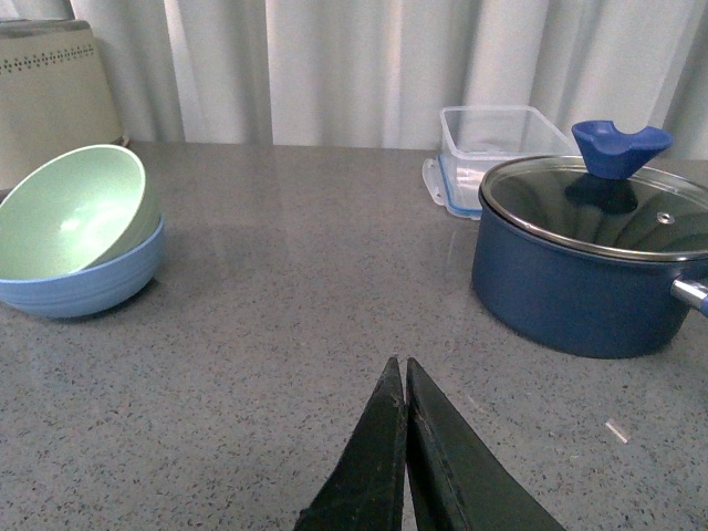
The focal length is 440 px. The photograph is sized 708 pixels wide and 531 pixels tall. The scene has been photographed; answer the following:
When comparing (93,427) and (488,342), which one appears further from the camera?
(488,342)

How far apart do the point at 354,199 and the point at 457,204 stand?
0.407 feet

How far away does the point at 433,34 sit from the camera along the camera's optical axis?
604mm

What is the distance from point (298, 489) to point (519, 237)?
0.204 m

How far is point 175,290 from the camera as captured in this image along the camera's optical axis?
1.230 ft

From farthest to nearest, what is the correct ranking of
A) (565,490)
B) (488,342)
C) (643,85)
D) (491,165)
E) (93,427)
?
(643,85) → (491,165) → (488,342) → (93,427) → (565,490)

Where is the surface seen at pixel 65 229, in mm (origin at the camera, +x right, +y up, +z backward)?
(-247, 35, -373)

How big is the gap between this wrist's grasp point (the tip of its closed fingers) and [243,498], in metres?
0.166

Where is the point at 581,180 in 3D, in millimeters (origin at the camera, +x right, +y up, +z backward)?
(174, 69, -335)

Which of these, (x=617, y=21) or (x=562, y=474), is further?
(x=617, y=21)

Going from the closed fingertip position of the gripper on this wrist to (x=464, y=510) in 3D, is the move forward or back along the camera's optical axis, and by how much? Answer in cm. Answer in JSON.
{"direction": "back", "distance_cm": 4.1}

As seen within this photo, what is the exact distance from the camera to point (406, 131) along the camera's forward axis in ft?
2.268

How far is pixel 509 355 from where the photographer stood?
0.311m

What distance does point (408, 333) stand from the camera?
0.329 metres

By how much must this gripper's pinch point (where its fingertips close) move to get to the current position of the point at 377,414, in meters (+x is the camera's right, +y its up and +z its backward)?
(-0.004, -0.003, 0.021)

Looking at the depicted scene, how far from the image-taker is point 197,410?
0.268m

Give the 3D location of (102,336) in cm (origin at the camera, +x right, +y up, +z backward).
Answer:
(-18.7, -4.9, -32.5)

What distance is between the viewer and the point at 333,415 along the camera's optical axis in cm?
26.6

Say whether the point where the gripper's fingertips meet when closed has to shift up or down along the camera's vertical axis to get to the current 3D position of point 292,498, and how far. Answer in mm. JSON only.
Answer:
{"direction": "down", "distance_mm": 93}

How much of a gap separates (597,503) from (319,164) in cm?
53.5

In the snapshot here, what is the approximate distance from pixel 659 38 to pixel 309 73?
0.482 meters

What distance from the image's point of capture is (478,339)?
0.325 meters

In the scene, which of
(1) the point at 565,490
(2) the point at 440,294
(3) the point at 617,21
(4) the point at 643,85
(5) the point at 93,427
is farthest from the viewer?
(4) the point at 643,85

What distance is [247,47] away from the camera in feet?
2.179

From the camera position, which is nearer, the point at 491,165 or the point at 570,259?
the point at 570,259

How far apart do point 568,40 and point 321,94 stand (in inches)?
14.32

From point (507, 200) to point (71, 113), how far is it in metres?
0.569
